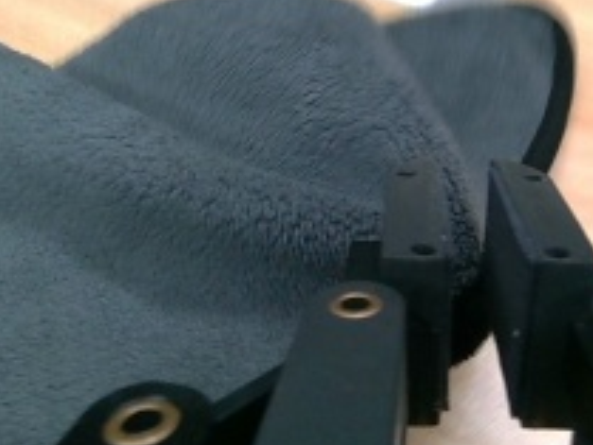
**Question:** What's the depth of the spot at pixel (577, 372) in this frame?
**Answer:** About 7.1 centimeters.

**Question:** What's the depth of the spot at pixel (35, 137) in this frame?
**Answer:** About 17.0 centimeters.

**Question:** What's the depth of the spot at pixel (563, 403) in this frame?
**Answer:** About 7.6 centimeters.

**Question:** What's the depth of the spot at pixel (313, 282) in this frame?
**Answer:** About 13.4 centimeters.

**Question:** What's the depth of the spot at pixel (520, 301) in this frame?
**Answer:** About 7.6 centimeters.

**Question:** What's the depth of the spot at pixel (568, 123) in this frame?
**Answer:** About 21.3 centimeters.

